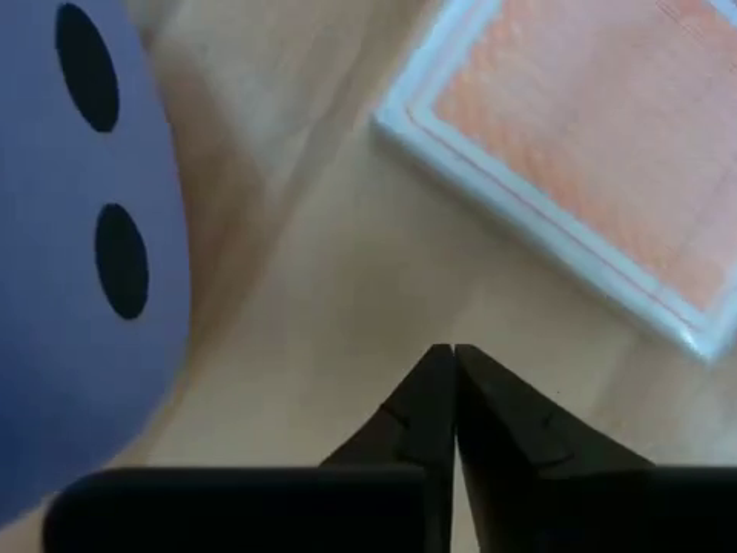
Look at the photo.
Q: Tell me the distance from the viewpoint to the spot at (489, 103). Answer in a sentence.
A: The camera sees the spot at (489, 103) at a depth of 95 mm.
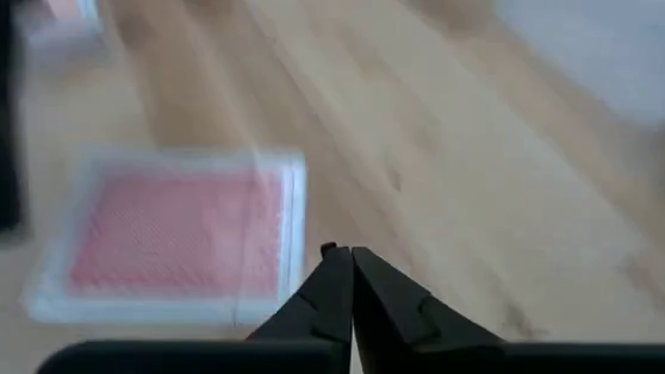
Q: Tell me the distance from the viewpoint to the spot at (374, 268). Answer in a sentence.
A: The camera sees the spot at (374, 268) at a depth of 89 mm.
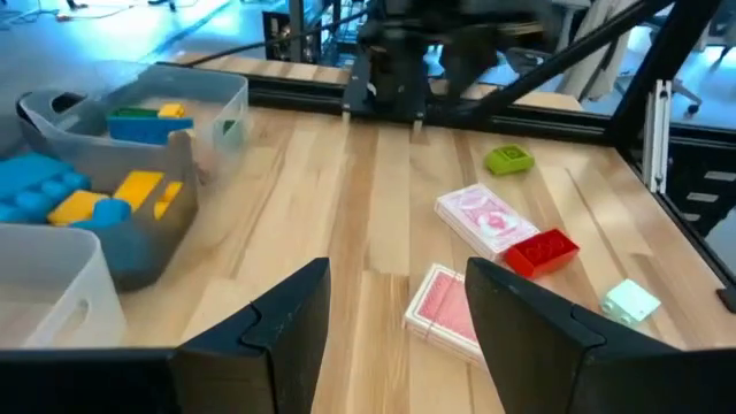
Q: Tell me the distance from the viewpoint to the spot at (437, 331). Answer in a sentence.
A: The camera sees the spot at (437, 331) at a depth of 287 mm.
